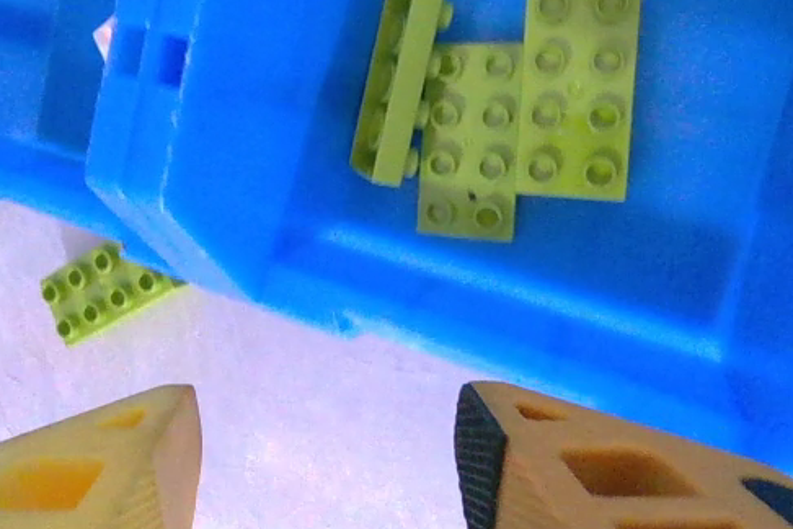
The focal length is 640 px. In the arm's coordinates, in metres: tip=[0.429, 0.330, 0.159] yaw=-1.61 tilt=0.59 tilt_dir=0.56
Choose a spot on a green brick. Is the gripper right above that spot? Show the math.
Green brick: pixel (465, 186)
Where the gripper would land: (446, 305)
Gap right in the picture ≈ 0.002 m
Gap up in the picture ≈ 0.033 m
Picture right, in the arm's axes = (cos(yaw), sin(yaw)) = (cos(-1.61), sin(-1.61)) = (-0.039, -0.999)
Picture up, in the arm's axes = (-sin(yaw), cos(yaw)) = (0.999, -0.039)
Move = gap right · picture right + gap up · picture up = 0.002 · (-0.039, -0.999) + 0.033 · (0.999, -0.039) = (0.033, -0.003) m
Goal = tip + move = (0.429, 0.330) + (0.033, -0.003) = (0.462, 0.327) m
Length of the move = √(0.033² + (-0.003)²) = 0.033 m
Lined up (within 0.02 m)? 0.033 ≥ 0.02, so no
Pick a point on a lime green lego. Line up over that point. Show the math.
Lime green lego: pixel (418, 12)
Where the gripper would land: (446, 305)
Gap right in the picture ≈ -0.008 m
Gap up in the picture ≈ 0.088 m
Picture right, in the arm's axes = (cos(yaw), sin(yaw)) = (cos(-1.61), sin(-1.61)) = (-0.039, -0.999)
Picture up, in the arm's axes = (-sin(yaw), cos(yaw)) = (0.999, -0.039)
Move = gap right · picture right + gap up · picture up = -0.008 · (-0.039, -0.999) + 0.088 · (0.999, -0.039) = (0.088, 0.005) m
Goal = tip + move = (0.429, 0.330) + (0.088, 0.005) = (0.517, 0.335) m
Length of the move = √(0.088² + 0.005²) = 0.088 m
Already lined up (within 0.02 m)? 0.088 ≥ 0.02, so no
